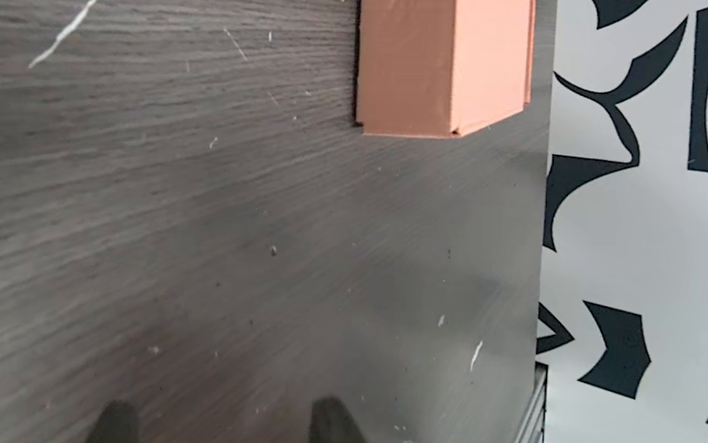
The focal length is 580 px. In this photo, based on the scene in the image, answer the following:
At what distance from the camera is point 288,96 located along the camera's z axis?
20.6 cm

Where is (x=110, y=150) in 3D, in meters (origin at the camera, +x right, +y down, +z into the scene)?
(-0.059, -0.016, 0.134)

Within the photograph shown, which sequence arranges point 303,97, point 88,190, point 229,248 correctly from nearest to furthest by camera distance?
point 88,190, point 229,248, point 303,97

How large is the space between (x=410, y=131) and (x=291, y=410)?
112 millimetres

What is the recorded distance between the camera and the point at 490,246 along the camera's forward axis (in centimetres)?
51.7

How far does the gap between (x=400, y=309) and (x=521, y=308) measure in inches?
14.16

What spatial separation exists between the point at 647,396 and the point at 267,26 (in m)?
0.764

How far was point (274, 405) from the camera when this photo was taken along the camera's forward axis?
9.11 inches

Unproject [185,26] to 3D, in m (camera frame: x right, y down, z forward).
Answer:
(-0.046, -0.050, 0.150)

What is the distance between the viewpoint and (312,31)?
213 millimetres

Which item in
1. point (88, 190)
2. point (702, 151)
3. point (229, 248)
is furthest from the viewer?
point (702, 151)

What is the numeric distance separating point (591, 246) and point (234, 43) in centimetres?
70.8

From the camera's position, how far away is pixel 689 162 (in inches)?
29.32

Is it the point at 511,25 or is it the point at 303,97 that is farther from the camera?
the point at 511,25

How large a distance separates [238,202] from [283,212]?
0.097 feet

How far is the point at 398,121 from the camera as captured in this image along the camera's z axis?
245 mm

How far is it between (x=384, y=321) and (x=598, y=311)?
56.6 cm

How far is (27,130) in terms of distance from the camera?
11.2 cm

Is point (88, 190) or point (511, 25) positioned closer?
point (88, 190)

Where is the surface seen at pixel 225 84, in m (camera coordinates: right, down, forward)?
(-0.039, -0.039, 0.171)

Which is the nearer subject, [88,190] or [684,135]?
[88,190]

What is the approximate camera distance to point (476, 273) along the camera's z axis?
0.490 m

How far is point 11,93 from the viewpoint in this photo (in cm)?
10.6
